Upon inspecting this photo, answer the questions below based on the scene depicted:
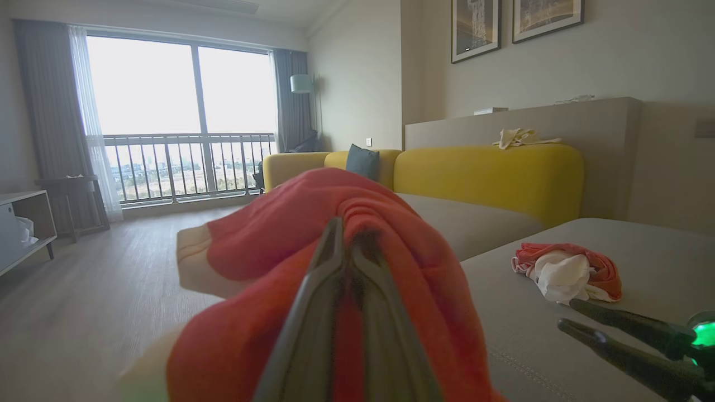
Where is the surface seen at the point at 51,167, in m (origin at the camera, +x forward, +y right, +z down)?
(2.211, -2.609, -0.221)

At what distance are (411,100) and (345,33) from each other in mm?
1088

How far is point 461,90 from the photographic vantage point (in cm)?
202.6

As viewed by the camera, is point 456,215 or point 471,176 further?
point 471,176

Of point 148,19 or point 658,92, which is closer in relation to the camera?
point 658,92

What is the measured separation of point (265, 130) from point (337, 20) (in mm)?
1525

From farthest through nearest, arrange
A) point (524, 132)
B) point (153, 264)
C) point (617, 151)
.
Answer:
point (153, 264) → point (524, 132) → point (617, 151)

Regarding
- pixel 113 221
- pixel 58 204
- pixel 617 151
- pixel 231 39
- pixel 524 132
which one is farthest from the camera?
pixel 231 39

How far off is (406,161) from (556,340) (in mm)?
1478

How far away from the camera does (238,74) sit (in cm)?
323.0

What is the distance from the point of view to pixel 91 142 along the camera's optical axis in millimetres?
2402

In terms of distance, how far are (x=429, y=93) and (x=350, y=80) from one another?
85.9cm

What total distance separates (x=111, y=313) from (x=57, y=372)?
1.117 feet

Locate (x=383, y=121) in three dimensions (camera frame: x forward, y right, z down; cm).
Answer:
(240.5, 24.3, -63.1)

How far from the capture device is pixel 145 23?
8.372 feet

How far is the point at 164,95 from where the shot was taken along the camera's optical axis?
2.872 m

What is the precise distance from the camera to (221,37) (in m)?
2.899

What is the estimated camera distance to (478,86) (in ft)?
6.278

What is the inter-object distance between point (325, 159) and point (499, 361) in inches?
97.27

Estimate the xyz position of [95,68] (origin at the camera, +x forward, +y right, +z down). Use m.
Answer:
(2.527, -2.520, -1.206)

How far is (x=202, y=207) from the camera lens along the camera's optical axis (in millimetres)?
3026

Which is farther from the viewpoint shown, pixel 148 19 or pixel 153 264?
pixel 148 19

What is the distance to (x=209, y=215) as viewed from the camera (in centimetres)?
277.6
